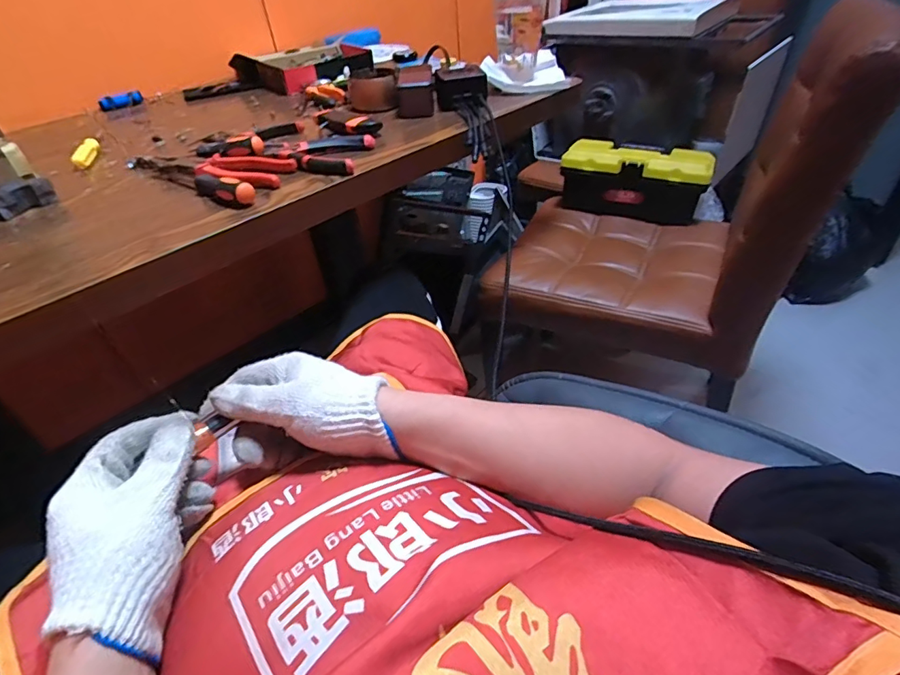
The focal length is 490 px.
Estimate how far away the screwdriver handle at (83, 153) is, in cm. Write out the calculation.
Edges: (96, 139), (76, 168)
Physical size parallel to the image plane ≈ 5.2 cm
Size in pixels = √((96 − 76)² + (168 − 139)²) = 35 px
Depth = focal length × physical size / size in pixels = 490 × 5.2 / 35 = 72.8 cm
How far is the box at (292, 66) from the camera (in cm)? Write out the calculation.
Edges: (236, 77), (374, 63)
Physical size parallel to the image plane ≈ 27.9 cm
Size in pixels = √((374 − 236)² + (77 − 63)²) = 139 px
Depth = focal length × physical size / size in pixels = 490 × 27.9 / 139 = 98.4 cm
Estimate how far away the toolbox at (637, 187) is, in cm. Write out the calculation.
Edges: (560, 171), (710, 186)
Physical size parallel to the image plane ≈ 32.3 cm
Size in pixels = √((710 − 560)² + (186 − 171)²) = 151 px
Depth = focal length × physical size / size in pixels = 490 × 32.3 / 151 = 104.8 cm
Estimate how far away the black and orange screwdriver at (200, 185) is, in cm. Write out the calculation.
Edges: (128, 164), (255, 200)
Physical size parallel to the image plane ≈ 16.4 cm
Size in pixels = √((255 − 128)² + (200 − 164)²) = 132 px
Depth = focal length × physical size / size in pixels = 490 × 16.4 / 132 = 60.9 cm
